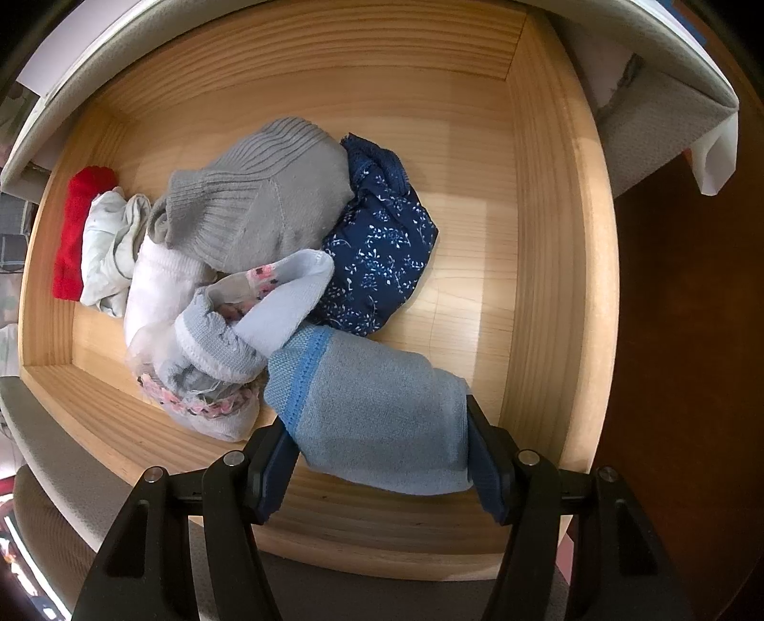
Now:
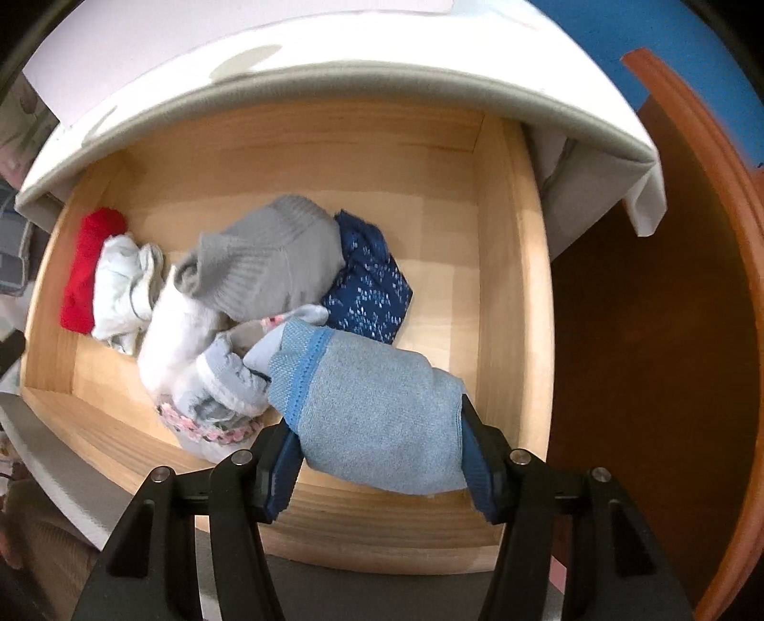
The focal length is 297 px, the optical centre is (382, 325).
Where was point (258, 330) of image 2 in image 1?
[242, 283]
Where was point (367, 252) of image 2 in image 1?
[381, 181]
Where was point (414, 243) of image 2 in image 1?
[438, 175]
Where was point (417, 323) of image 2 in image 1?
[442, 269]
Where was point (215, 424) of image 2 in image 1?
[199, 396]
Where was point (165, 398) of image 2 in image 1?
[145, 367]
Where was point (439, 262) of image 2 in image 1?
[469, 198]
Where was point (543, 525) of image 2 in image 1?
on the gripper
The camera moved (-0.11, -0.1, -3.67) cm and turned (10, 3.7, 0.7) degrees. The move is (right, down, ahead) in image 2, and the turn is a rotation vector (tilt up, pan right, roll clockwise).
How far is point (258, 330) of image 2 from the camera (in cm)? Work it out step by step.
Same point in image 1: (242, 283)
Lens distortion: too large to triangulate
Depth by eye ≈ 15.7 cm
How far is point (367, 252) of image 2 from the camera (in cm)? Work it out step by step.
Same point in image 1: (381, 181)
Lens distortion: too large to triangulate
Depth by eye ≈ 18.6 cm
